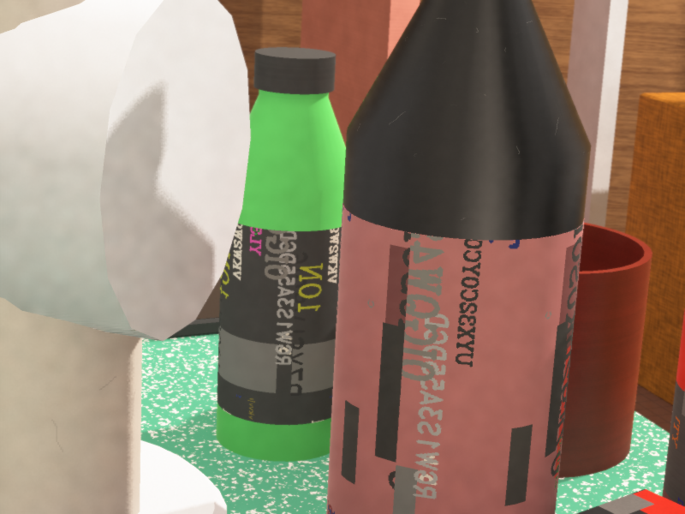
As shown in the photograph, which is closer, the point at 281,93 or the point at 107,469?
the point at 107,469

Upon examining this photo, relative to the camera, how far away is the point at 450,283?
38.5 centimetres

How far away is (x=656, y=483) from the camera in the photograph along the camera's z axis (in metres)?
0.547

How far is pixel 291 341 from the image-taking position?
53.6 cm

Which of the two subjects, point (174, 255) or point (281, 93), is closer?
point (174, 255)

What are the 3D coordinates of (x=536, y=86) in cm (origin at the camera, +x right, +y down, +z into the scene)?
(5.2, -4.6, 38.5)

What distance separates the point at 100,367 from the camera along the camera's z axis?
0.390 m

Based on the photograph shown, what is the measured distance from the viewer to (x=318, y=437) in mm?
552

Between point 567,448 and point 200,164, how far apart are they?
21.9 cm

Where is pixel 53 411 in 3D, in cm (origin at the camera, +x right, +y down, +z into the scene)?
(-7.7, 4.1, 38.4)

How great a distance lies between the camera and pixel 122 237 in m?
0.352

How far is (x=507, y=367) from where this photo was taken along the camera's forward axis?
393 mm

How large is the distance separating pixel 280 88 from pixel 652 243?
6.449 ft

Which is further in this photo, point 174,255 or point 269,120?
point 269,120

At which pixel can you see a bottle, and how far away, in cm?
[283,266], 52.8 cm

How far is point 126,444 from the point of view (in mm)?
407

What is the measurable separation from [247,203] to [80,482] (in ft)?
0.523
